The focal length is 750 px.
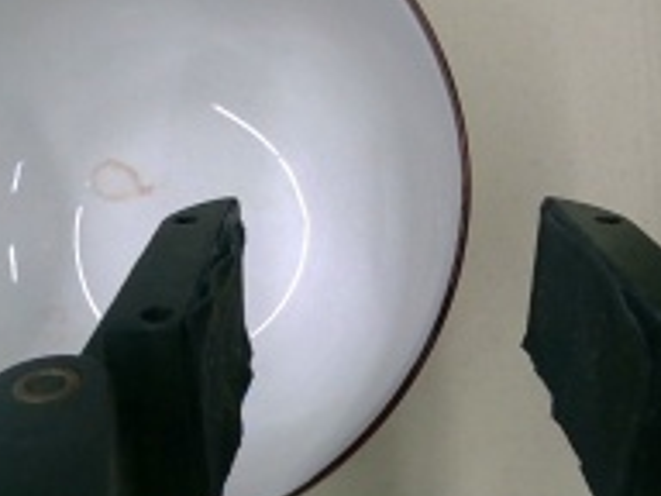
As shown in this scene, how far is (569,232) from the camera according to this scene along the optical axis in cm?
9.8

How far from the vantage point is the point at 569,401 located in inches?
3.84

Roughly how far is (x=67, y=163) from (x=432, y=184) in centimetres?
9.3

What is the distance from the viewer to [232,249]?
0.10 meters

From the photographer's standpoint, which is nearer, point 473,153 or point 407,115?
point 407,115

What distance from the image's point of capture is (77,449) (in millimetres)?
64

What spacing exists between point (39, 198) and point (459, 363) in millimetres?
106

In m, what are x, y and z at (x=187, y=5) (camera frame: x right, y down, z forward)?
(-0.028, -0.048, 0.151)

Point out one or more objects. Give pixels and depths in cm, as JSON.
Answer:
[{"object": "white bowl", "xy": [132, 198], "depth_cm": 18.5}]

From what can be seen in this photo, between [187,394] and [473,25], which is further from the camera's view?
[473,25]

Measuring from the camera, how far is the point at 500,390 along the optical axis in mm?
175

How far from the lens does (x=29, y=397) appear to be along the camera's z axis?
0.234 ft

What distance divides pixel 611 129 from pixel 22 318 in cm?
14.6

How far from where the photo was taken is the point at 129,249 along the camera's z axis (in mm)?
184

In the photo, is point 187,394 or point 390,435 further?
point 390,435

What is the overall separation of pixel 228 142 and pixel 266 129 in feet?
0.04

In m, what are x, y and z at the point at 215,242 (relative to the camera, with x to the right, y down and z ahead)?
(-0.015, -0.001, 0.096)

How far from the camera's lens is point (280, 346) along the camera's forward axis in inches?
6.91
